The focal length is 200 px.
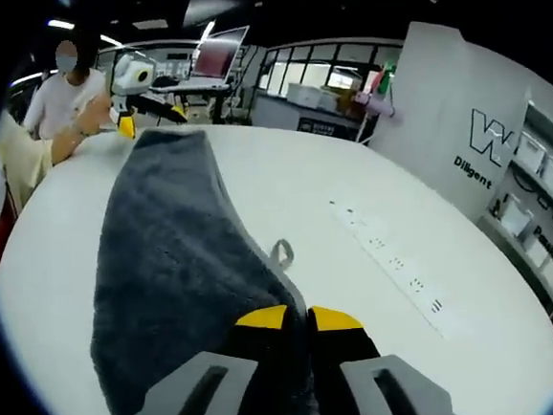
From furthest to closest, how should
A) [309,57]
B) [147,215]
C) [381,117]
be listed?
[309,57] → [381,117] → [147,215]

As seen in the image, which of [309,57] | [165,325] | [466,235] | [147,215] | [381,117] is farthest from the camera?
[309,57]

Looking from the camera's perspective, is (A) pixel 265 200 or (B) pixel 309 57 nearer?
(A) pixel 265 200

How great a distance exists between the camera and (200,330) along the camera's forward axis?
0.377 feet

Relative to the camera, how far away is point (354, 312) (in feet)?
0.53

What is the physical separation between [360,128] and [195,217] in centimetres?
244.4

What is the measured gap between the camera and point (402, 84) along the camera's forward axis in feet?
6.04

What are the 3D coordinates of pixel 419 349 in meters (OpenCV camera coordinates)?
(0.136, 0.139, 0.123)

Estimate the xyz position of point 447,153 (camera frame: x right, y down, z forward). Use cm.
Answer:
(191.3, -64.8, 163.6)

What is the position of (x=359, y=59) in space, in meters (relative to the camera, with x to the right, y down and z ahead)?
(1.553, -2.982, 2.994)

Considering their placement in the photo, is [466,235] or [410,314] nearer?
[410,314]

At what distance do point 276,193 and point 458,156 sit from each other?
241.2 centimetres

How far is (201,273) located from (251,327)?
94 mm

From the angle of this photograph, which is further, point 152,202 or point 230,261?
point 152,202

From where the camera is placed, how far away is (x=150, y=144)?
347 millimetres

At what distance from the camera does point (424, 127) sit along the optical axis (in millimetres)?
1796

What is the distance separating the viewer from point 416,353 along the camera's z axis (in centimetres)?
11.9

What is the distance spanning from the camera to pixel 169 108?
1.142 feet

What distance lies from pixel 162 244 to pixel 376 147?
274.0 centimetres

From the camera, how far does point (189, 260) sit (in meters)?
0.17

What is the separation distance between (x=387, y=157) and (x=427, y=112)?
820mm

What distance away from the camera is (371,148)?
242.7cm

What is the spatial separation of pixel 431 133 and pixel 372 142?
82.4 centimetres
